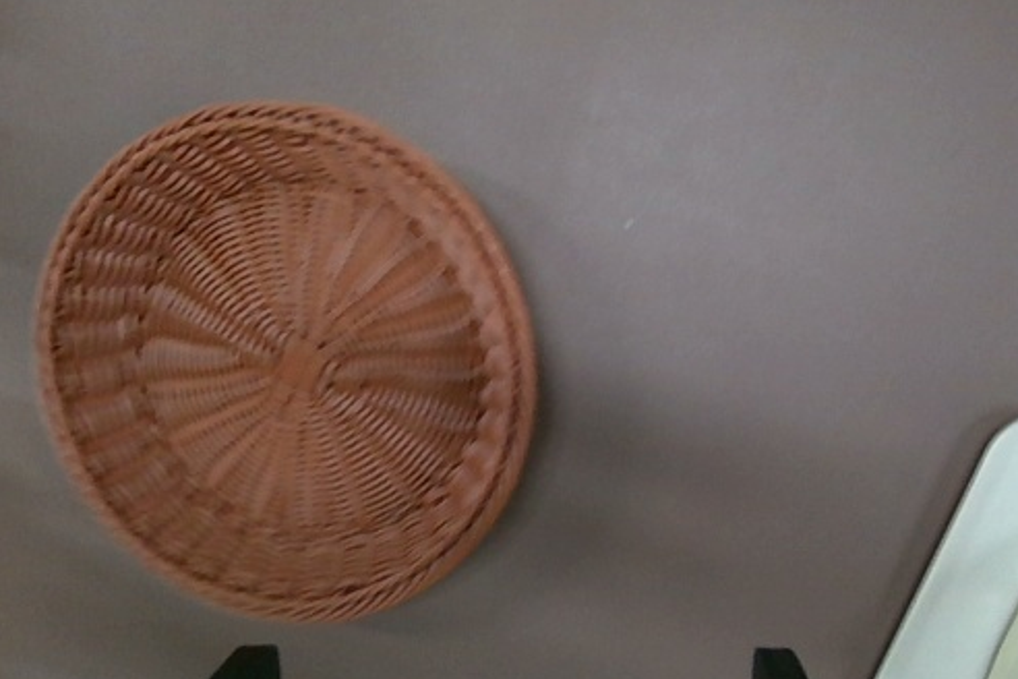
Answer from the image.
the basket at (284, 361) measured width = 11.4 inches
